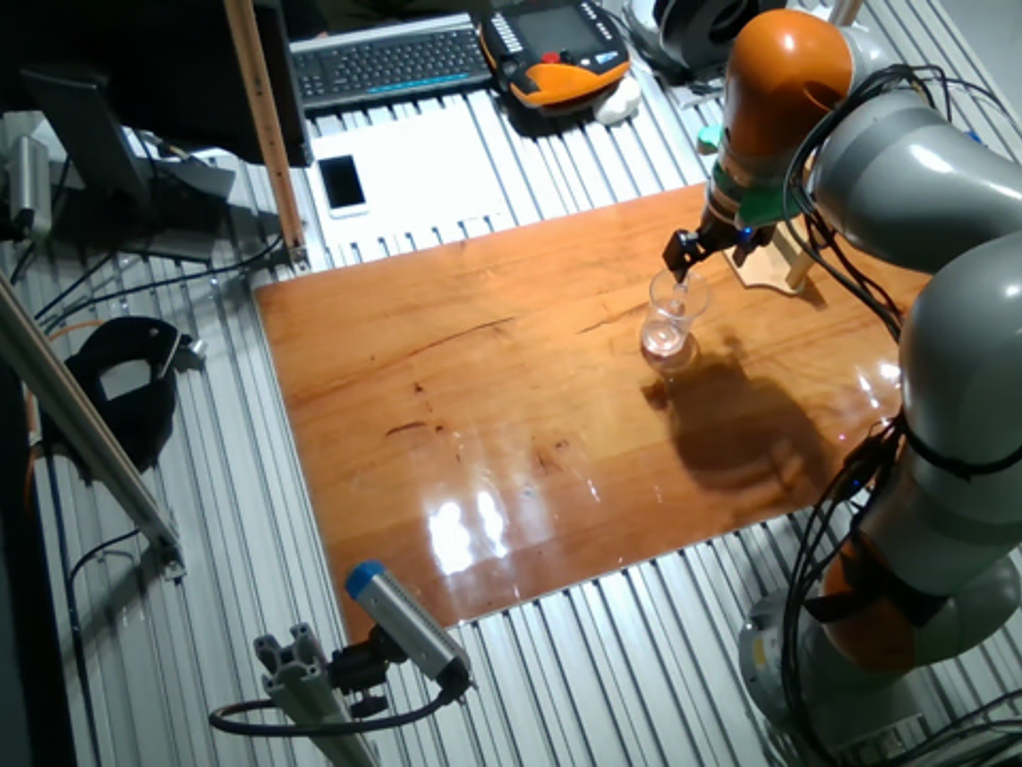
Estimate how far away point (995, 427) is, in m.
0.751
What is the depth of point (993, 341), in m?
0.701
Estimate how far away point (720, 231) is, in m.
1.213
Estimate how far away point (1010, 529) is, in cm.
85.2
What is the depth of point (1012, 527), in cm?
85.0
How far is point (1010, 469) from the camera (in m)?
0.795
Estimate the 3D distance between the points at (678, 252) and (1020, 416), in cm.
57.9
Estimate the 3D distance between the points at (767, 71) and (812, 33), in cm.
5.7
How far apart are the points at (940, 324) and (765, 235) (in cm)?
58.4
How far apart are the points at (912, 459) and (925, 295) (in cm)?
18.9
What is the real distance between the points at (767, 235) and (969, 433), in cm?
58.0
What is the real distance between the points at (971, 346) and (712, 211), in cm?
54.3
